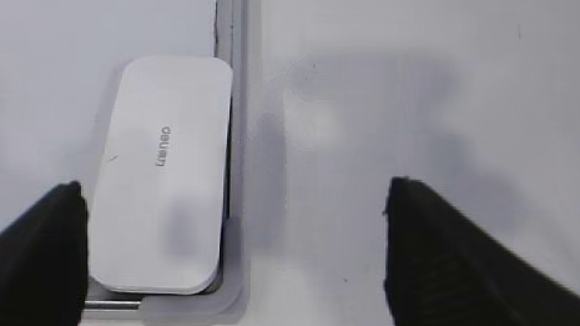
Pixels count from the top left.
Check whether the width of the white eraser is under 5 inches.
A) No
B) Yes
B
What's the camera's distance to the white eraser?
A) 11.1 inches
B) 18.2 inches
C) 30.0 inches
A
